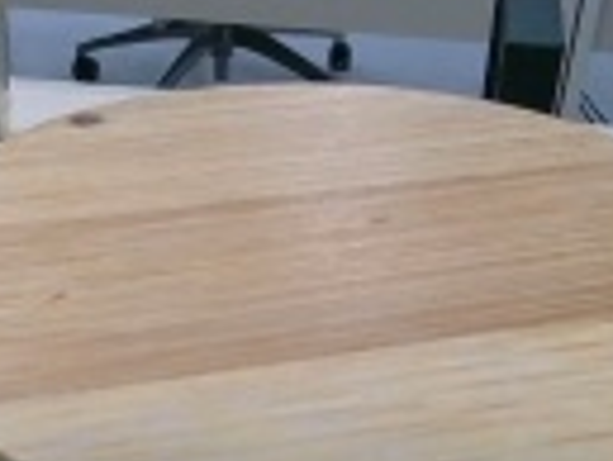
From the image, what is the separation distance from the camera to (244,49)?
238.7cm

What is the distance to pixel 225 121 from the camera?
9.2cm

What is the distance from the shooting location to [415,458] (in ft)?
0.179

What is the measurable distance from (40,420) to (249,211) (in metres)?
0.027

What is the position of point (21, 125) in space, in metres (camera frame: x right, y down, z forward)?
(-0.140, -0.051, 0.501)

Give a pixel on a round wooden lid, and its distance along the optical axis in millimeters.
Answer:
[339, 320], 65 millimeters

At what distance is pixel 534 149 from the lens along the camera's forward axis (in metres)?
0.089

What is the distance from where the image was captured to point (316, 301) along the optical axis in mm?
67

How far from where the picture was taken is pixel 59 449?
0.053 m

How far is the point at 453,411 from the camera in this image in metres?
0.058

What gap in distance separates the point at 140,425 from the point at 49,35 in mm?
2580

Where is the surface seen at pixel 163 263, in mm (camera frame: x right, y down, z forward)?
(-10, 2, 70)

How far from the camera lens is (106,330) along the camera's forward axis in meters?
0.063

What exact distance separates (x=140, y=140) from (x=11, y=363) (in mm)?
33

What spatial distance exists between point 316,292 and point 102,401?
17 mm
